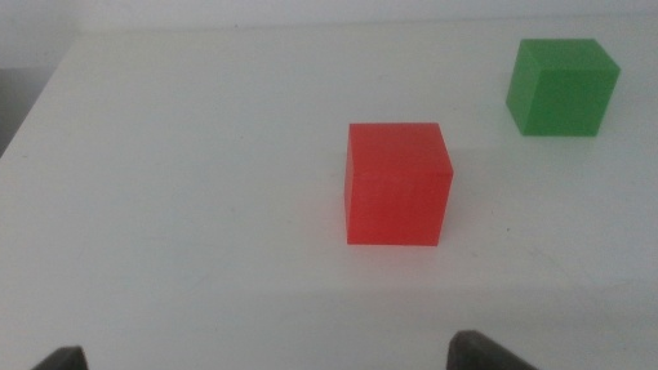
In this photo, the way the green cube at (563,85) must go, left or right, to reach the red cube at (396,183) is left.
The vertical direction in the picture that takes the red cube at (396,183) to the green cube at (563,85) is up.
